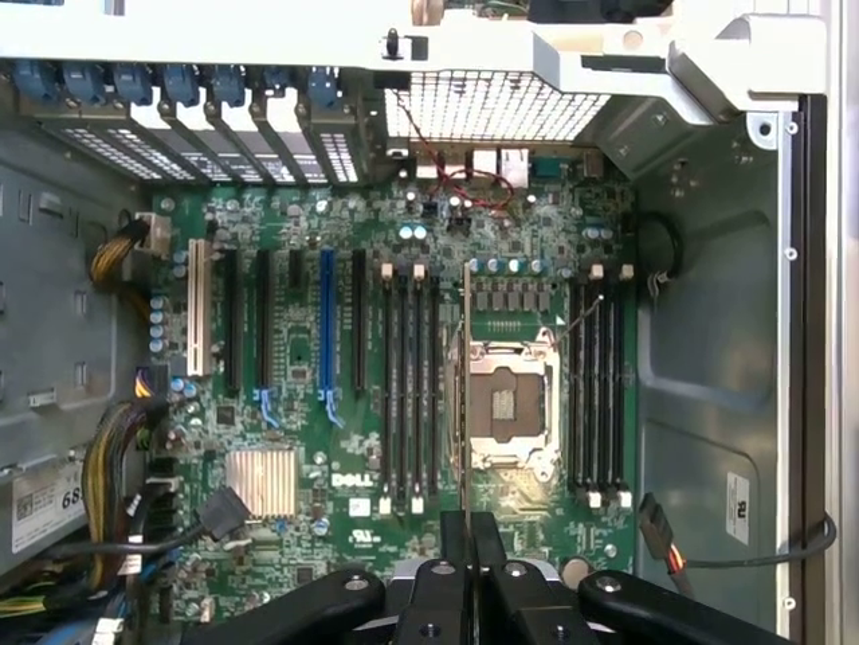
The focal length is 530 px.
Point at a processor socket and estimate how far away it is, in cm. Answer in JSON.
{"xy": [514, 403], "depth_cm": 35.3}
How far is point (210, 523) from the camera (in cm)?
28.2
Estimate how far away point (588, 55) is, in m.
0.221
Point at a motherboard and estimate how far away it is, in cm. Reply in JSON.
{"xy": [392, 355], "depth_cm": 35.0}
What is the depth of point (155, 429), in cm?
33.8
